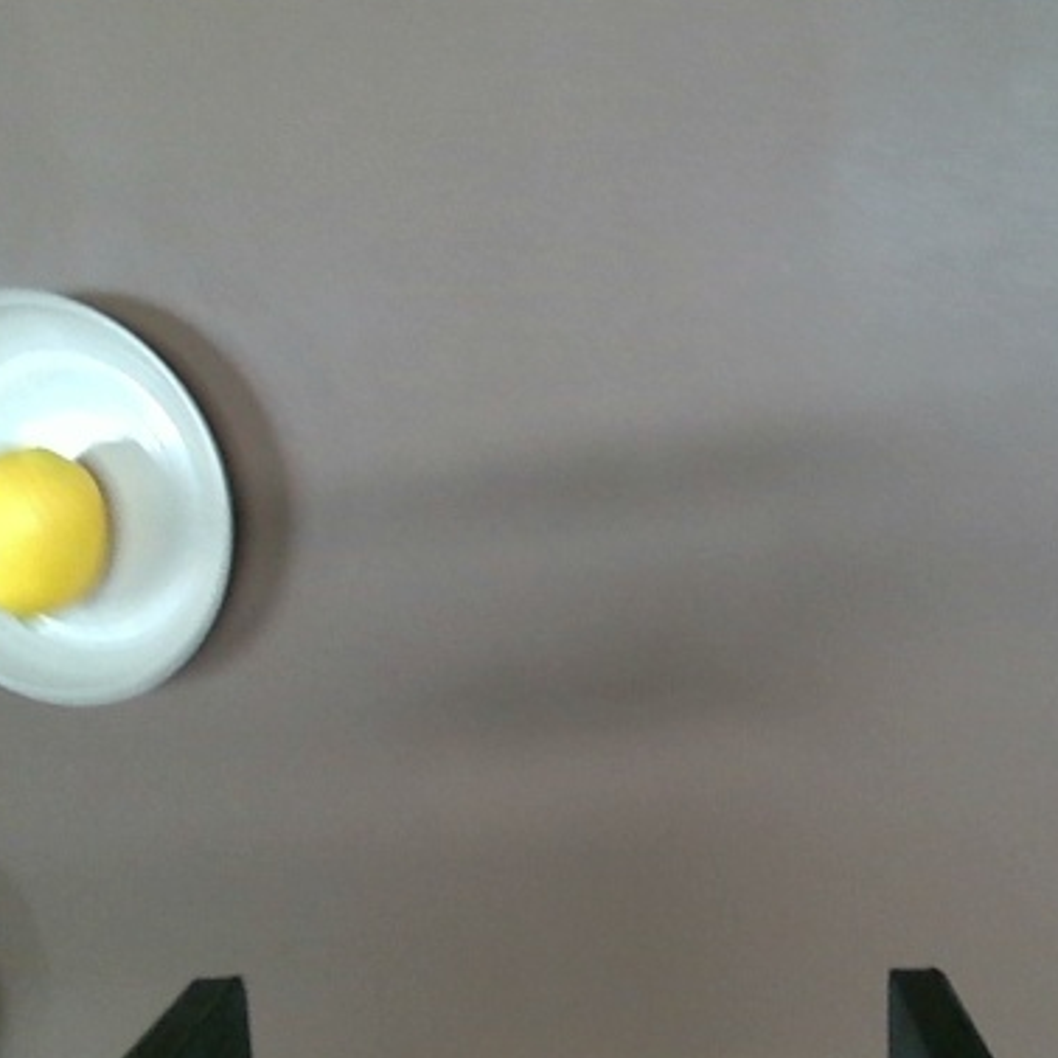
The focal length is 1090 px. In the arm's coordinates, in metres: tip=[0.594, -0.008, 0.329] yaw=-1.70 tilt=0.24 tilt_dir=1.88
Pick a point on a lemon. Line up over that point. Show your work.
Lemon: pixel (29, 531)
Going straight down, the gripper lands at: (774, 567)
Error right in the image ≈ -0.327 m
Error up in the image ≈ 0.019 m
Image right, in the arm's axes = (cos(yaw), sin(yaw)) = (cos(-1.70), sin(-1.70)) = (-0.129, -0.992)
Image up, in the arm's axes = (-sin(yaw), cos(yaw)) = (0.992, -0.129)
Move = error right × image right + error up × image up = -0.327 × (-0.129, -0.992) + 0.019 × (0.992, -0.129) = (0.061, 0.322) m
Target = tip + move = (0.594, -0.008) + (0.061, 0.322) = (0.655, 0.314) m
Distance to move = √(0.061² + 0.322²) = 0.328 m
Lined up before the move (within 0.02 m)? 0.328 ≥ 0.02, so no
